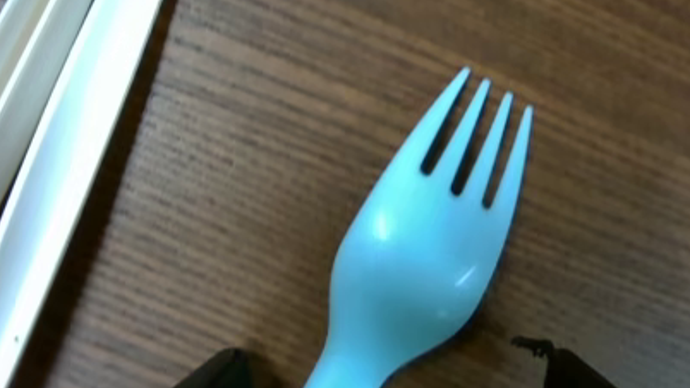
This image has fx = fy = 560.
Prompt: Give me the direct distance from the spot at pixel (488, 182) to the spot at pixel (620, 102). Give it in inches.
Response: 1.3 inches.

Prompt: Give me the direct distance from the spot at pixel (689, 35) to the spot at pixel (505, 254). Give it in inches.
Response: 2.3 inches.

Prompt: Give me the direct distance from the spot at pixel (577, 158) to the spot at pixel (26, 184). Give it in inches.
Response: 3.9 inches.

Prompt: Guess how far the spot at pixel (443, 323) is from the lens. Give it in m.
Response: 0.100 meters.

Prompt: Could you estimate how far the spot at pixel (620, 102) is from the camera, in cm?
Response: 10.6 centimeters.

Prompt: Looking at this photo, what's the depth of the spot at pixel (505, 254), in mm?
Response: 105 millimeters.

